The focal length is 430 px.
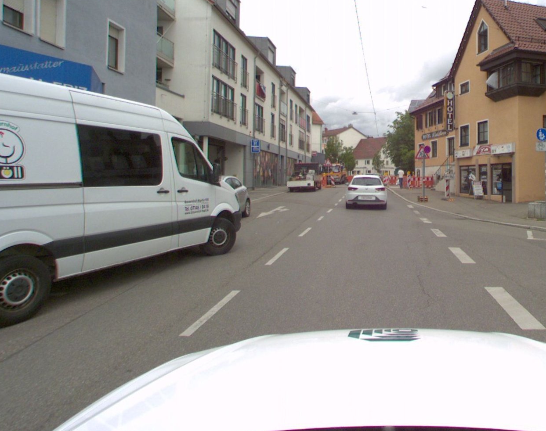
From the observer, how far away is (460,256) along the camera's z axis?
23.6 feet

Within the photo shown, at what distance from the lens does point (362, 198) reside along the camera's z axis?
16.7m

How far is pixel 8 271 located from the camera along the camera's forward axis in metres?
5.20

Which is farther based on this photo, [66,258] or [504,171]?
[504,171]

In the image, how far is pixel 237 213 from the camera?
889cm

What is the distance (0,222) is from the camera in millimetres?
5058

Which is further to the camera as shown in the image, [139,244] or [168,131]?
[168,131]

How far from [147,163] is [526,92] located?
1928 cm

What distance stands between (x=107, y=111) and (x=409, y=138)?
47982mm

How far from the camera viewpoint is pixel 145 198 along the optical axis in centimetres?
661

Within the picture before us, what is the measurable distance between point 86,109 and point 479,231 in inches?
369

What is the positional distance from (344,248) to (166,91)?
733 inches

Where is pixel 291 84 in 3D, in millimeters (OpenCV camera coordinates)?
(2271, -14337, 46937)

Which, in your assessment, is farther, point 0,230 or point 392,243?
point 392,243

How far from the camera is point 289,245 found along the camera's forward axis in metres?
9.16

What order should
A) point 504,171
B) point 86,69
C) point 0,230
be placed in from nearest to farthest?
point 0,230
point 86,69
point 504,171

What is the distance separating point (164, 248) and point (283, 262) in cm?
183

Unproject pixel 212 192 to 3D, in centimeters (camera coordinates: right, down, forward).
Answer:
(-98, -44, 813)

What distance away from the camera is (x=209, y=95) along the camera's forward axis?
2585cm

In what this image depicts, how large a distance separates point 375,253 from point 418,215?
26.7 ft

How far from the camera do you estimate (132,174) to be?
7482mm

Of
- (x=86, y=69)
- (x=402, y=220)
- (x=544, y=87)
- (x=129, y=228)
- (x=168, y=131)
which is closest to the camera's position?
(x=129, y=228)

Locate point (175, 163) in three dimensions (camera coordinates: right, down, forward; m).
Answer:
(-1.46, -0.84, 7.32)
